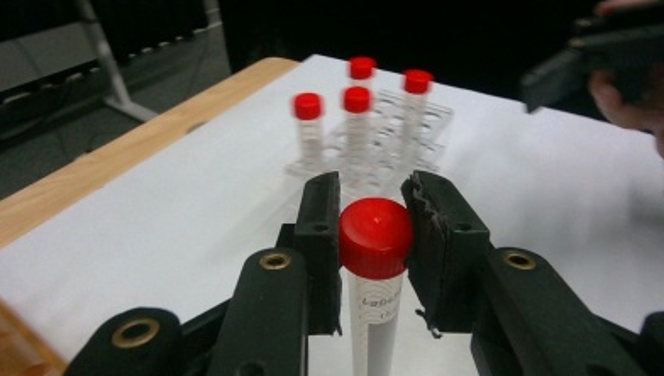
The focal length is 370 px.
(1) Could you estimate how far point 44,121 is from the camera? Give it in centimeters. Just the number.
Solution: 162.0
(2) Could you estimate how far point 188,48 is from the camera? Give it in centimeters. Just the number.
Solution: 226.1
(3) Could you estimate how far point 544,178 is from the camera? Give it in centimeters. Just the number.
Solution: 37.8
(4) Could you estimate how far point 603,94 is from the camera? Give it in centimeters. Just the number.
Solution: 22.4
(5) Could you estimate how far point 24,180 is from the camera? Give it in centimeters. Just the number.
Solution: 132.7
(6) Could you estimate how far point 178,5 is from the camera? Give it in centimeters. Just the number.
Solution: 220.7
